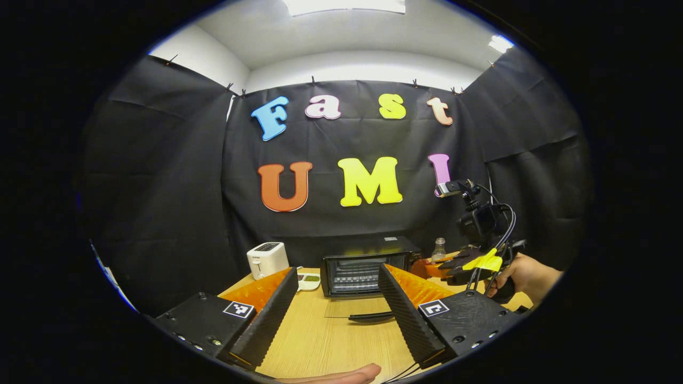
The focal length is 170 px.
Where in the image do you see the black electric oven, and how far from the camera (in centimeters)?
[396, 246], 55.2 centimeters

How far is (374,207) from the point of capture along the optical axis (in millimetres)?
913

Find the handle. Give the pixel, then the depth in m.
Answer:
(371, 317), 0.349 m

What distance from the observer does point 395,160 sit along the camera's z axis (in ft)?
3.122

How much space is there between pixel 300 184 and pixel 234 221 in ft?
1.639

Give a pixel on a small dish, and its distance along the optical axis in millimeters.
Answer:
(308, 280), 636 millimeters

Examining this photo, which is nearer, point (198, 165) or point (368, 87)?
point (198, 165)

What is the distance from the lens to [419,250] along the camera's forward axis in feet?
1.584

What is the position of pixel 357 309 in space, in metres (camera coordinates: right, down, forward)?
(0.058, 0.421, 0.435)

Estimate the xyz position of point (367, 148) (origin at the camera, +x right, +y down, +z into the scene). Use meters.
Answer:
(0.169, -0.317, 0.960)

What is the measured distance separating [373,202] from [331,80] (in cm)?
107.8

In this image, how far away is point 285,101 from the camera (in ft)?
3.283

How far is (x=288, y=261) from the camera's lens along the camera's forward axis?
2.898 ft

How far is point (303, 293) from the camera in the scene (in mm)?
549

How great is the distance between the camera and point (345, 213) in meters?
0.915

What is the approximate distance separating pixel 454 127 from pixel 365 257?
1158mm

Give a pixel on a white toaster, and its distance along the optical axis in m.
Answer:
[267, 259], 0.612 m

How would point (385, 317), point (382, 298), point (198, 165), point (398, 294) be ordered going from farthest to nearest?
point (198, 165)
point (382, 298)
point (385, 317)
point (398, 294)

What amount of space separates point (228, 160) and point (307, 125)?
22.24 inches

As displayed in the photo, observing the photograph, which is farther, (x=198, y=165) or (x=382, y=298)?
(x=198, y=165)

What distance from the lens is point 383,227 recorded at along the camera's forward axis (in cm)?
89.1
